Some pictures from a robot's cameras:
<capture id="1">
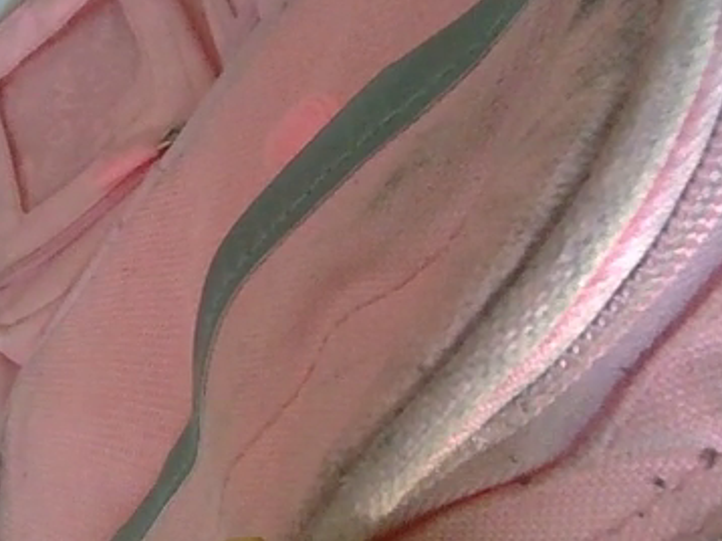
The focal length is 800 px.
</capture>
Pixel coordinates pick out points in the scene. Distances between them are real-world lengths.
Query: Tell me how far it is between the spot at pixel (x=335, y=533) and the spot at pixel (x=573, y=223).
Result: 35 mm
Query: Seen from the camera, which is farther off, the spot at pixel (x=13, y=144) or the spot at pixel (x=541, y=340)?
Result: The spot at pixel (x=13, y=144)
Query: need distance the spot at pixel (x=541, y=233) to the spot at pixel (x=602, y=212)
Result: 5 mm
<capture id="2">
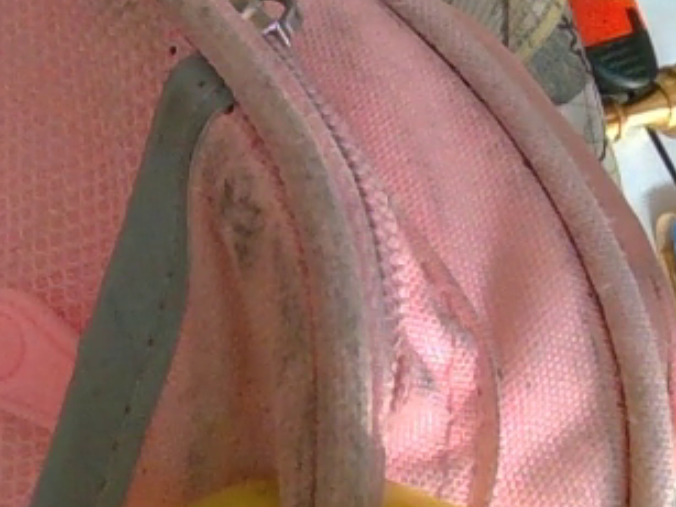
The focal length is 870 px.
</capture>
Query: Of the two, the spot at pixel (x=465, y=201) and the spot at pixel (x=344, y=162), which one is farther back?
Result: The spot at pixel (x=465, y=201)
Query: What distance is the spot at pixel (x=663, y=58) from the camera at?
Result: 370 mm
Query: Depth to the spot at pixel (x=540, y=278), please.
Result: 111 mm
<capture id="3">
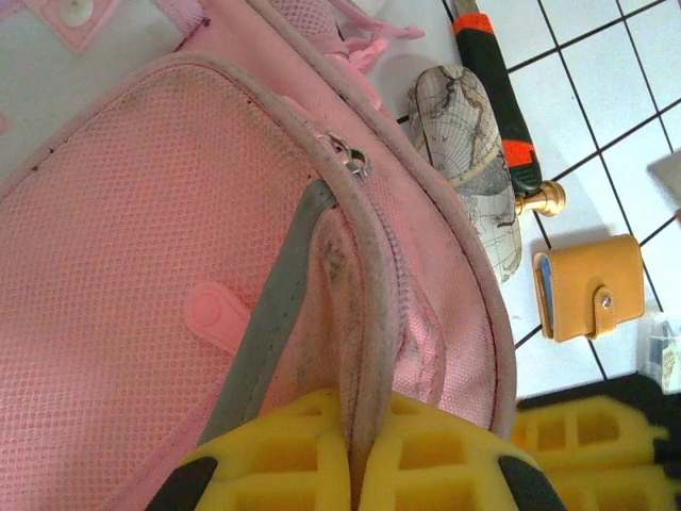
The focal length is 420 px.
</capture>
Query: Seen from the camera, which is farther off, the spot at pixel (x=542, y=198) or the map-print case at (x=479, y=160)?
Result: The spot at pixel (x=542, y=198)
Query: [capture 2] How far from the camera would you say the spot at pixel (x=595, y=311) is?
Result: 112 mm
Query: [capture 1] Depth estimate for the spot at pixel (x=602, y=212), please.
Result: 72 mm
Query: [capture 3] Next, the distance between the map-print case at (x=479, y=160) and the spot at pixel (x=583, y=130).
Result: 164 mm
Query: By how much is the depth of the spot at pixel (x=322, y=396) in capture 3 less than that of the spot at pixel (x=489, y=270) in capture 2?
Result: 22 mm
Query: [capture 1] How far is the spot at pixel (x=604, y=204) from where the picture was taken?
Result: 72 mm
